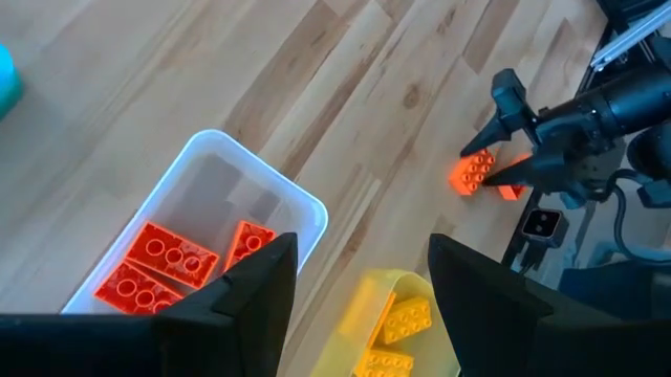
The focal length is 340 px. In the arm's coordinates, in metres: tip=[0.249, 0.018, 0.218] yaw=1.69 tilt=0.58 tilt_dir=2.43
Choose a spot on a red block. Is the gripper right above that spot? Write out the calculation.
Red block: pixel (255, 236)
Spot straight below the gripper: (240, 219)
Error right in the picture ≈ 0.008 m
Error up in the picture ≈ -0.014 m
Picture right, in the arm's axes = (cos(yaw), sin(yaw)) = (cos(1.69), sin(1.69)) = (-0.119, 0.993)
Picture up, in the arm's axes = (-sin(yaw), cos(yaw)) = (-0.993, -0.119)
Move = error right × picture right + error up × picture up = 0.008 × (-0.119, 0.993) + (-0.014) × (-0.993, -0.119) = (0.013, 0.010) m
Goal = tip + move = (0.249, 0.018) + (0.013, 0.010) = (0.262, 0.028) m
Distance to move = √(0.013² + 0.010²) = 0.016 m
Lined up (within 0.02 m)? 0.016 < 0.02, so yes
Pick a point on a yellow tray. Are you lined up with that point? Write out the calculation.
Yellow tray: pixel (427, 346)
Spot straight below the gripper: (240, 219)
Error right in the picture ≈ 0.230 m
Error up in the picture ≈ -0.167 m
Picture right, in the arm's axes = (cos(yaw), sin(yaw)) = (cos(1.69), sin(1.69)) = (-0.119, 0.993)
Picture up, in the arm's axes = (-sin(yaw), cos(yaw)) = (-0.993, -0.119)
Move = error right × picture right + error up × picture up = 0.230 × (-0.119, 0.993) + (-0.167) × (-0.993, -0.119) = (0.138, 0.248) m
Goal = tip + move = (0.249, 0.018) + (0.138, 0.248) = (0.387, 0.266) m
Distance to move = √(0.138² + 0.248²) = 0.284 m
Lined up (within 0.02 m)? 0.284 ≥ 0.02, so no
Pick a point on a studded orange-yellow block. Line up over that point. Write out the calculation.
Studded orange-yellow block: pixel (472, 169)
Spot straight below the gripper: (240, 219)
Error right in the picture ≈ 0.289 m
Error up in the picture ≈ 0.057 m
Picture right, in the arm's axes = (cos(yaw), sin(yaw)) = (cos(1.69), sin(1.69)) = (-0.119, 0.993)
Picture up, in the arm's axes = (-sin(yaw), cos(yaw)) = (-0.993, -0.119)
Move = error right × picture right + error up × picture up = 0.289 × (-0.119, 0.993) + 0.057 × (-0.993, -0.119) = (-0.091, 0.280) m
Goal = tip + move = (0.249, 0.018) + (-0.091, 0.280) = (0.158, 0.298) m
Distance to move = √((-0.091)² + 0.280²) = 0.294 m
Already lined up (within 0.02 m)? 0.294 ≥ 0.02, so no
